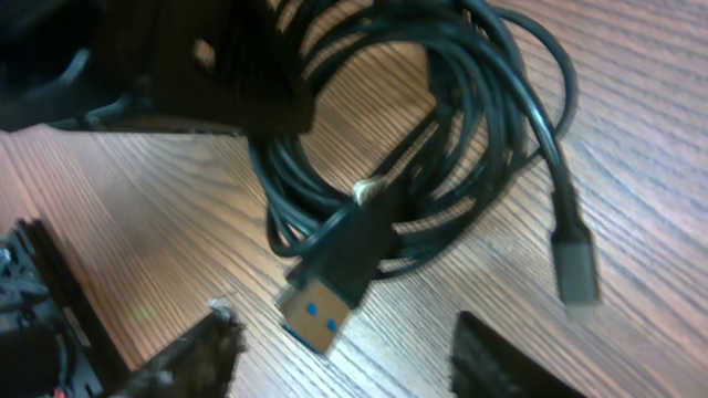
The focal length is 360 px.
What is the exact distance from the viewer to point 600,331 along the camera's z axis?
183 mm

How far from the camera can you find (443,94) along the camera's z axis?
12.8cm

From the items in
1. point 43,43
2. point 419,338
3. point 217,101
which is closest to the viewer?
point 43,43

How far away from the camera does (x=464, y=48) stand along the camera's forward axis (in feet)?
0.381

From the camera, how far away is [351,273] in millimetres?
83

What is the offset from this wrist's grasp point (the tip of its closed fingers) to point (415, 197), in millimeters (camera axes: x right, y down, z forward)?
(21, -35, 19)

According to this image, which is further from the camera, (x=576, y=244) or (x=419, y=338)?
(x=419, y=338)

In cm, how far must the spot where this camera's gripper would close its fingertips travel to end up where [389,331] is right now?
14.5

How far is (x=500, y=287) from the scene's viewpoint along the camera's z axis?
0.203 m

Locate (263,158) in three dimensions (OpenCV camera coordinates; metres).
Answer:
(-0.032, -0.014, 0.131)

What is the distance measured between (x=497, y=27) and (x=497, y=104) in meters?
0.030

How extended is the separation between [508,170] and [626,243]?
11.9 cm

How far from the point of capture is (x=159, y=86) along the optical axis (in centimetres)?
7.3

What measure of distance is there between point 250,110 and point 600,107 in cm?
18.3

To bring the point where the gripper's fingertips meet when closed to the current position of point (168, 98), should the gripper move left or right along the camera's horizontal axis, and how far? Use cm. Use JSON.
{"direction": "left", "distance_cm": 3.8}

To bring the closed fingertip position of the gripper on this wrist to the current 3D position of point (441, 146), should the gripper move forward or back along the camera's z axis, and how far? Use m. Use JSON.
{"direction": "forward", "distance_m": 0.025}

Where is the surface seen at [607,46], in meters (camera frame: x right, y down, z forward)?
(0.136, -0.080, 0.188)

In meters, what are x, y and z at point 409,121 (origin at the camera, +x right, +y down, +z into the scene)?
(0.038, -0.049, 0.230)

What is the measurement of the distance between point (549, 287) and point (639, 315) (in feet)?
0.135

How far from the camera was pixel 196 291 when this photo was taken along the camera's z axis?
295 millimetres

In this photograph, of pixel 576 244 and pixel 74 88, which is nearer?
pixel 74 88

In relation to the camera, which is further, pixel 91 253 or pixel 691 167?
pixel 91 253

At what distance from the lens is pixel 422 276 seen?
22.1cm

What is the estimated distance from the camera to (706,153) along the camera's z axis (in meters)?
0.170

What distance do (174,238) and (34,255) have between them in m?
0.176

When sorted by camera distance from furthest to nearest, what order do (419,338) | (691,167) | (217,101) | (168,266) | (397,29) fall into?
(168,266)
(419,338)
(691,167)
(397,29)
(217,101)

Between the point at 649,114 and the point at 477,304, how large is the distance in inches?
5.24
